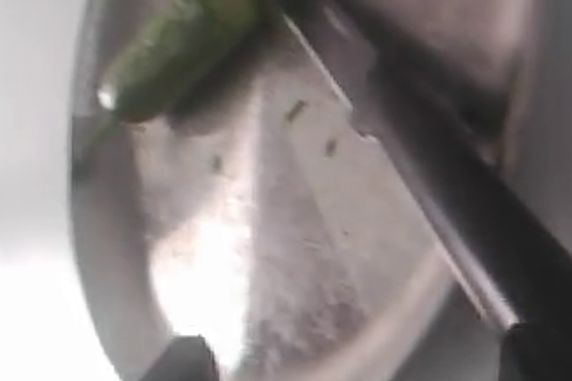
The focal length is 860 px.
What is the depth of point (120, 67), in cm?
33.1
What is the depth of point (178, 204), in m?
0.346
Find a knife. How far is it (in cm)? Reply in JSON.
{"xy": [479, 215], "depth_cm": 16.8}
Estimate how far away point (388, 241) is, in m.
0.251
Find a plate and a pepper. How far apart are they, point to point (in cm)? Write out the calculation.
Plate: at (286, 274), depth ≈ 28.4 cm
Pepper: at (179, 37), depth ≈ 30.3 cm
Gap in the image plane ≈ 9.0 cm
Depth gap = 30.3 - 28.4 = 1.9 cm
Distance = √(gap in the image plane² + depth gap²) = √(9.0² + 1.9²) = 9.2 cm
